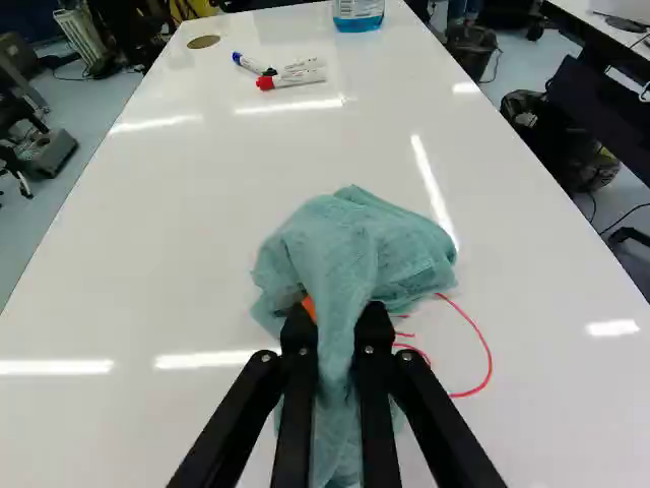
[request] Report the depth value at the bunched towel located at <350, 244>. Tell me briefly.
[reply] The range from the camera to the bunched towel located at <350, 244> is 16.4 cm.
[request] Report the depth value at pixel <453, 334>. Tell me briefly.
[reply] The range from the camera to pixel <453, 334> is 19.3 cm.
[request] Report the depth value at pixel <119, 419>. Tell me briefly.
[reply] The range from the camera to pixel <119, 419> is 17.3 cm.
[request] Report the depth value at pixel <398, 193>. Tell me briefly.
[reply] The range from the camera to pixel <398, 193> is 27.5 cm.
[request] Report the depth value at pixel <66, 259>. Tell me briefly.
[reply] The range from the camera to pixel <66, 259> is 25.3 cm.
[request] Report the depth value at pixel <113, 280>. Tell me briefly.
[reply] The range from the camera to pixel <113, 280> is 23.6 cm.
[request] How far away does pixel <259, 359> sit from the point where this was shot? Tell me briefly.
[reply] The range from the camera to pixel <259, 359> is 12.2 cm.
